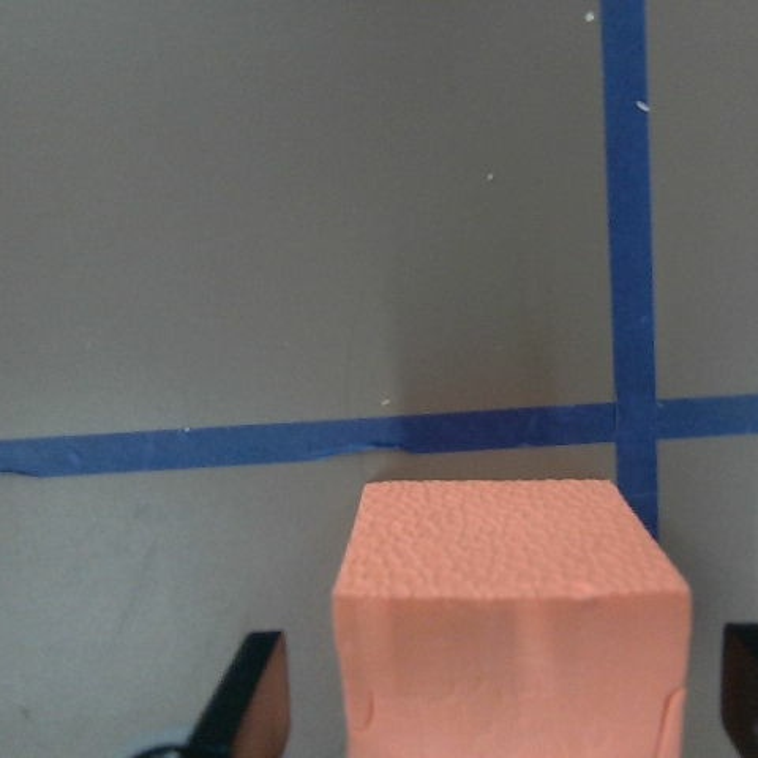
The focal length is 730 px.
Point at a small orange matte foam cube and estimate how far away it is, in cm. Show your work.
Position in the image: (514, 615)
Edge pixels: (335, 619), (689, 619)
Size in pixels = 689 - 335 = 354 px
Physical size ~ 6.0 cm
Distance from the camera = focal length * physical size / size in pixels = 730 * 6.0 / 354 = 12.4 cm
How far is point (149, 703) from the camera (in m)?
0.189
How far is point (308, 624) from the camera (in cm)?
18.6
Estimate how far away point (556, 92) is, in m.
0.167
